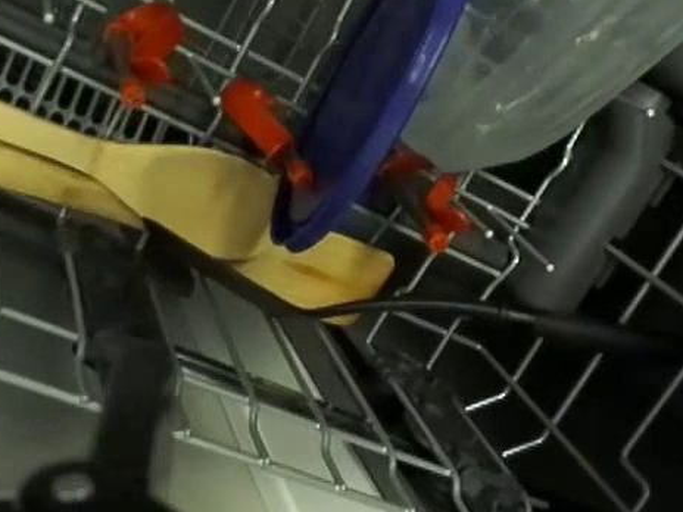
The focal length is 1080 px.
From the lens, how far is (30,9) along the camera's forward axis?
1.808ft

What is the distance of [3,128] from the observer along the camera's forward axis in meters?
0.54

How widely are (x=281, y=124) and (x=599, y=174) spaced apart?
191mm

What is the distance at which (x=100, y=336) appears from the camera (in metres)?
0.50

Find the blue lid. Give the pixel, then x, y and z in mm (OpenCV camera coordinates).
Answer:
(383, 72), at (19, -84, 500)

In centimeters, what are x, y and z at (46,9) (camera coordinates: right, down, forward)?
(-15.2, -12.7, 55.0)

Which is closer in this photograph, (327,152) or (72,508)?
(72,508)

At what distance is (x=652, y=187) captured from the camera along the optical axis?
624 millimetres

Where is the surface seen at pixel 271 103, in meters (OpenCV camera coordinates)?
(-0.039, -0.083, 0.586)

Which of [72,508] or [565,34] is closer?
[72,508]

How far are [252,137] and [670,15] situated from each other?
0.676 feet

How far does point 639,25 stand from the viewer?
501 mm

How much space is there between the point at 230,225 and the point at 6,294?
139 millimetres

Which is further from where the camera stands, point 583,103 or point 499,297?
point 499,297

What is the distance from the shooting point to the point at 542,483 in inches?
24.32

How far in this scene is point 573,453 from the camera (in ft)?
1.95

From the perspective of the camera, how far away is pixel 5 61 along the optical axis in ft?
1.83

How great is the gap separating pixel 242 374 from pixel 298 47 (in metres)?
0.19
